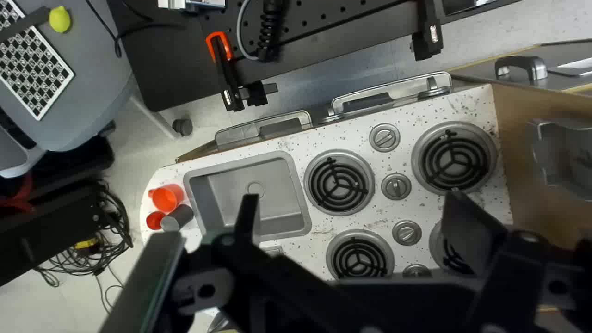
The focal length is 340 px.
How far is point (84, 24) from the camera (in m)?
0.786
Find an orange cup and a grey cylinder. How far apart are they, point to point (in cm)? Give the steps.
Orange cup: pixel (167, 195), depth ≈ 70.7 cm
Grey cylinder: pixel (179, 216), depth ≈ 69.8 cm
Offset in the image plane ≈ 5.1 cm
Depth offset = 70.7 - 69.8 = 0.9 cm
Total distance = √(offset in the image plane² + depth offset²) = √(5.1² + 0.9²) = 5.2 cm
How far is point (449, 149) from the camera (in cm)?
58.6
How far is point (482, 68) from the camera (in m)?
0.708
